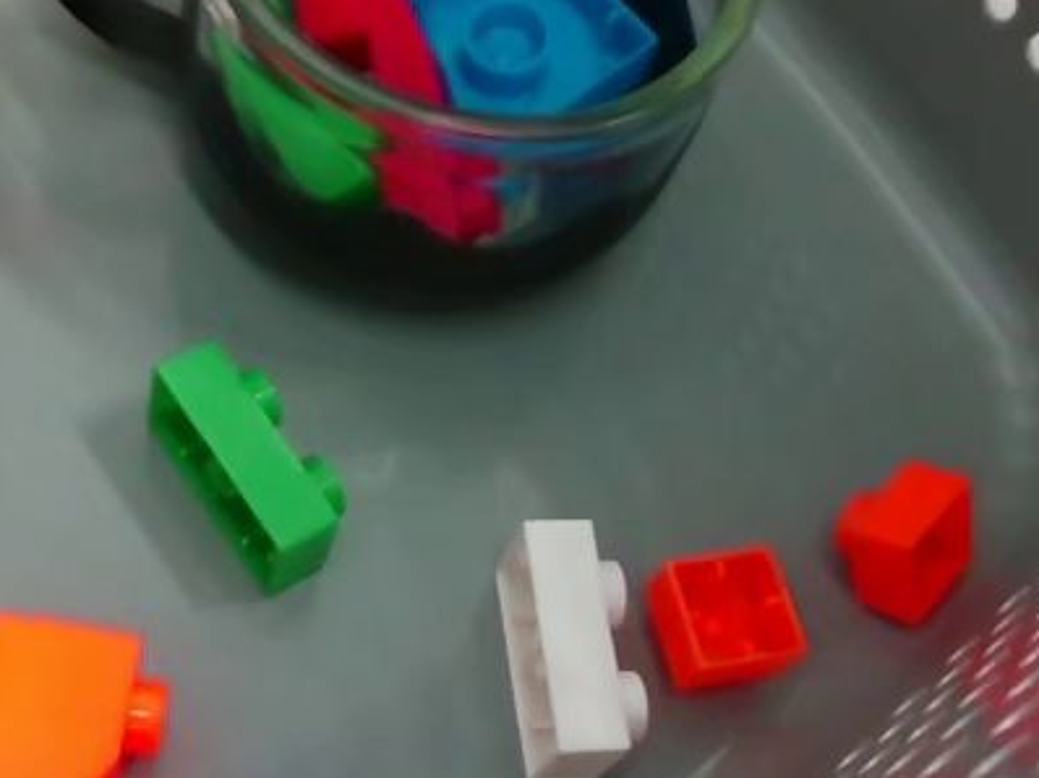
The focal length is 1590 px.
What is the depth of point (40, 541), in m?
0.201
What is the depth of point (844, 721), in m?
0.204
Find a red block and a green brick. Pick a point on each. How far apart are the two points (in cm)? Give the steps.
Red block: pixel (719, 609), depth ≈ 20.1 cm
Green brick: pixel (272, 499), depth ≈ 19.2 cm
Gap across the image ≈ 5.8 cm
Depth gap = 20.1 - 19.2 = 0.9 cm
Straight-line distance = sqrt(gap across the image^2 + depth gap^2) = sqrt(5.8^2 + 0.9^2) = 5.9 cm
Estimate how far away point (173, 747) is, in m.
0.193
